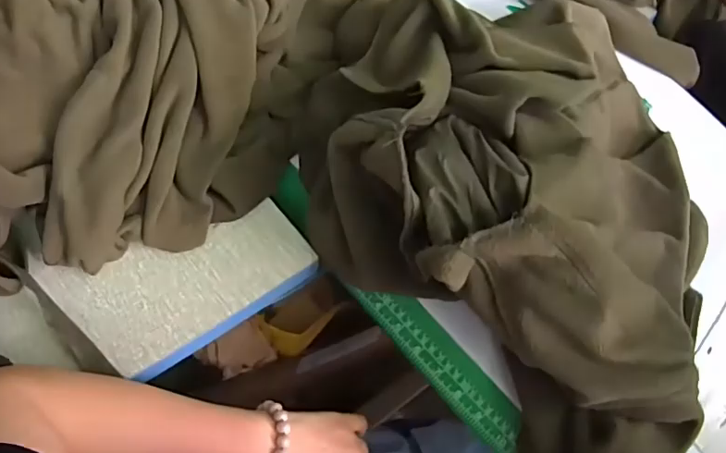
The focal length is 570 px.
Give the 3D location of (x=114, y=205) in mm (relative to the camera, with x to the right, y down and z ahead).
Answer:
(-180, -13, 390)

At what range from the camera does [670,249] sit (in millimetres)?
441

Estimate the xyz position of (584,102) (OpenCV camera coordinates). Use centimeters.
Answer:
(20.5, -10.8, 48.9)

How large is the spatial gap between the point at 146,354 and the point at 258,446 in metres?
0.108

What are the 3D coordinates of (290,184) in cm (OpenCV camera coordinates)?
(-6.4, -3.7, 50.2)

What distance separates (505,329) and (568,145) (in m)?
0.149

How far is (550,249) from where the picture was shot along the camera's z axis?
1.110ft

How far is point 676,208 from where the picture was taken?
462 millimetres

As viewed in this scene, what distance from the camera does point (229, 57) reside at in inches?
16.83

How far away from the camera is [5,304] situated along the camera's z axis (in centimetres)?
39.6

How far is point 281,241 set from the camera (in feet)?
1.522

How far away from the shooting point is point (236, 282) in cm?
44.3

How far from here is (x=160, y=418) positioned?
1.161ft

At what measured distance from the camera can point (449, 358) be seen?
456mm
